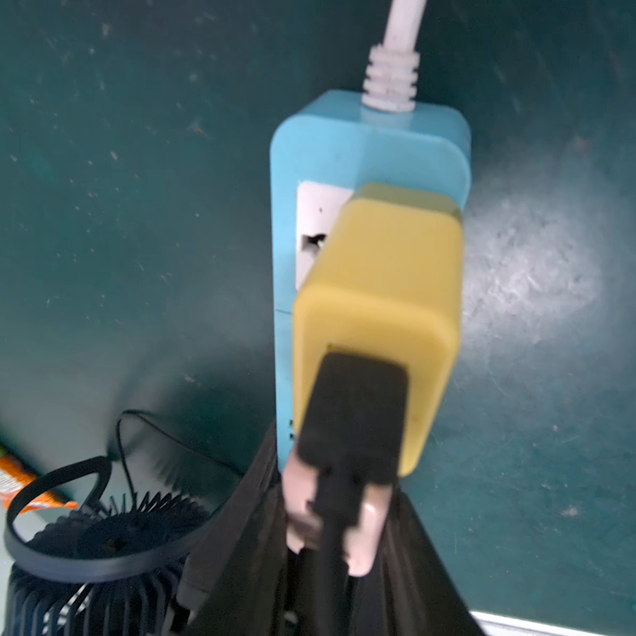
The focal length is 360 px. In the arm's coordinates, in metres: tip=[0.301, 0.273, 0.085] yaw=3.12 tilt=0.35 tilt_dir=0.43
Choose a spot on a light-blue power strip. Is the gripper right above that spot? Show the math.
Light-blue power strip: pixel (341, 147)
Where the gripper would land: (381, 333)
Gap right in the picture ≈ -0.010 m
Gap up in the picture ≈ 0.078 m
Picture right, in the arm's axes = (cos(yaw), sin(yaw)) = (cos(3.12), sin(3.12)) = (-1.000, 0.022)
Picture up, in the arm's axes = (-sin(yaw), cos(yaw)) = (-0.022, -1.000)
Move = gap right · picture right + gap up · picture up = -0.010 · (-1.000, 0.022) + 0.078 · (-0.022, -1.000) = (0.008, -0.078) m
New position = tip + move = (0.301, 0.273) + (0.008, -0.078) = (0.309, 0.195) m
Distance to move = √(0.008² + (-0.078)²) = 0.078 m
Lined up (within 0.02 m)? 0.078 ≥ 0.02, so no
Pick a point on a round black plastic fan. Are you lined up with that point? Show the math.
Round black plastic fan: pixel (94, 579)
Where the gripper would land: (381, 333)
Gap right in the picture ≈ -0.135 m
Gap up in the picture ≈ -0.136 m
Picture right, in the arm's axes = (cos(yaw), sin(yaw)) = (cos(3.12), sin(3.12)) = (-1.000, 0.022)
Picture up, in the arm's axes = (-sin(yaw), cos(yaw)) = (-0.022, -1.000)
Move = gap right · picture right + gap up · picture up = -0.135 · (-1.000, 0.022) + (-0.136) · (-0.022, -1.000) = (0.138, 0.133) m
New position = tip + move = (0.301, 0.273) + (0.138, 0.133) = (0.439, 0.406) m
Distance to move = √(0.138² + 0.133²) = 0.192 m
Lined up (within 0.02 m)? 0.192 ≥ 0.02, so no
